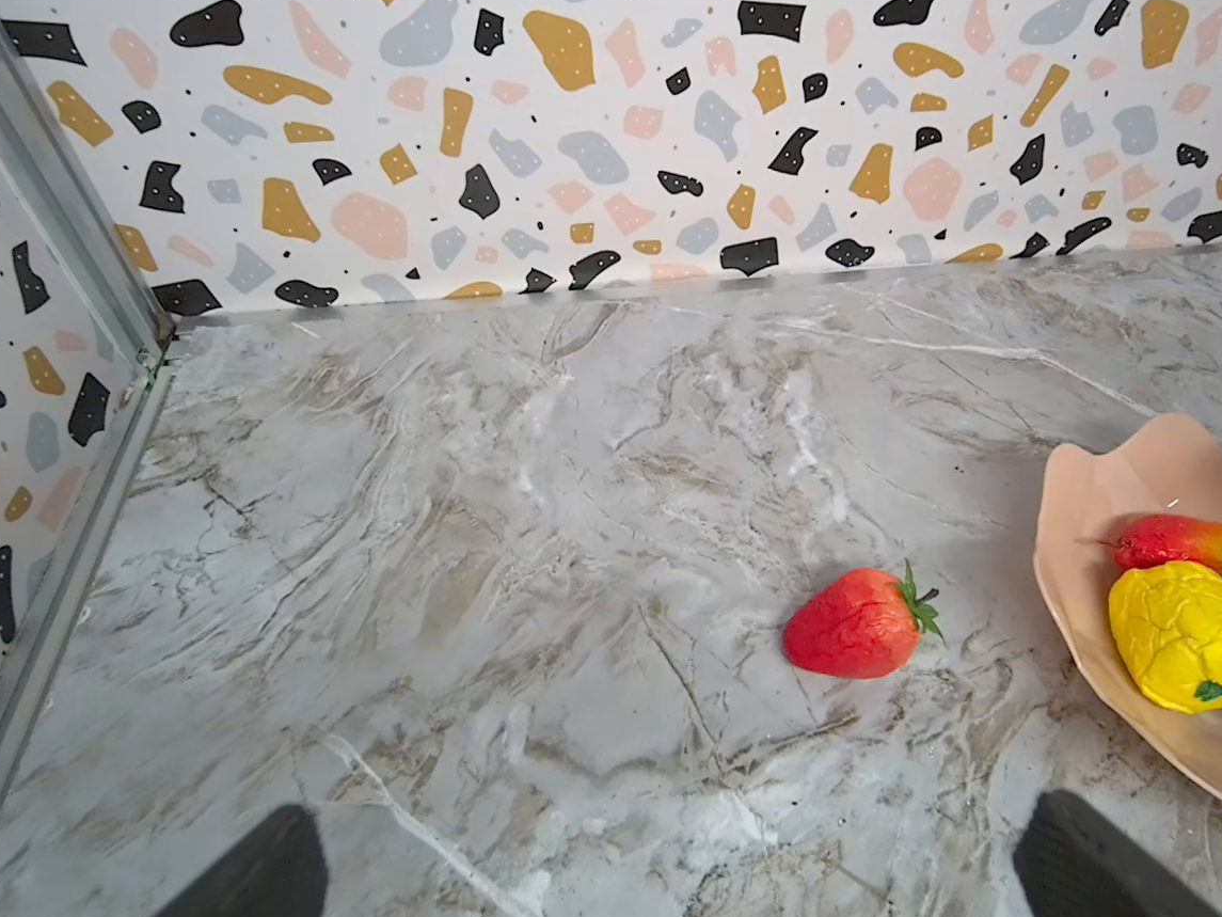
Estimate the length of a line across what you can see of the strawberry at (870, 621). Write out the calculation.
Actual span ≈ 7.6 cm
Opposite edges: (798, 666), (918, 593)
Span in pixels = sqrt((918 - 798)^2 + (666 - 593)^2) = 140 px
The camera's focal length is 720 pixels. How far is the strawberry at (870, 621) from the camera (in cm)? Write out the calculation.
Distance = focal length * actual span / span in pixels = 720 * 7.6 / 140 = 39.1 cm
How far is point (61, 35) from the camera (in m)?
0.464
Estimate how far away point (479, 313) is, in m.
0.611
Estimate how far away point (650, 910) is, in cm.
33.3
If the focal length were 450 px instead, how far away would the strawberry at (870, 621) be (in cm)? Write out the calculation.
Distance = focal length * actual span / span in pixels = 450 * 7.6 / 140 = 24.4 cm
